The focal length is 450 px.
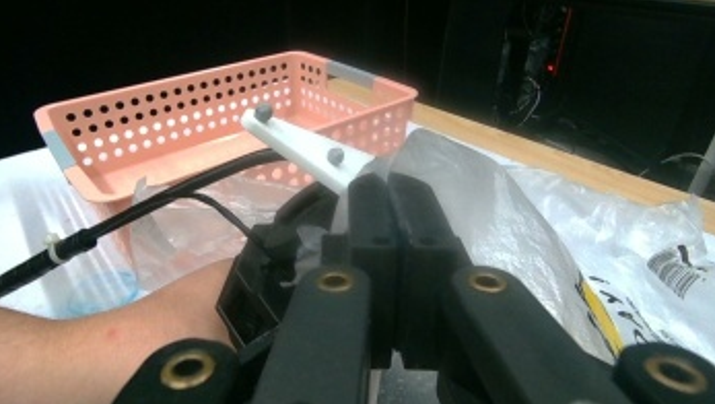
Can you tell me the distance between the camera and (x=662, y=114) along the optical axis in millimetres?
1514

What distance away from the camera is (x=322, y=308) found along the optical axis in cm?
6.6

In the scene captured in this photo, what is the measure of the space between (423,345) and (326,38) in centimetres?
155.2

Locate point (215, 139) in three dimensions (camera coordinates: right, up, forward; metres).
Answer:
(-0.166, 0.074, 0.520)

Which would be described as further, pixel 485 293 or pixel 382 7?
pixel 382 7

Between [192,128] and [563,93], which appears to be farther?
[563,93]

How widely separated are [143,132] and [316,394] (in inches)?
18.81

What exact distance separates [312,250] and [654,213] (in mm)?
296

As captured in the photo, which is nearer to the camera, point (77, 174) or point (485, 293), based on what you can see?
point (485, 293)

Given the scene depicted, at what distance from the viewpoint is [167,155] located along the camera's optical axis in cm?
48.6

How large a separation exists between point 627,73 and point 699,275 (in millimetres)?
1576

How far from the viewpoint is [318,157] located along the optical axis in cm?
14.0

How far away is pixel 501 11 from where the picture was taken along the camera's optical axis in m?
1.53

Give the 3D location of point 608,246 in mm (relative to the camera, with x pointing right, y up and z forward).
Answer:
(188, -33, 338)

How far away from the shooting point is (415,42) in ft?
4.91

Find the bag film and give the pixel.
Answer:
(532, 229)

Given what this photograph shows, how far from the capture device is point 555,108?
1917 millimetres

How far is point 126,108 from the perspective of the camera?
0.44 metres
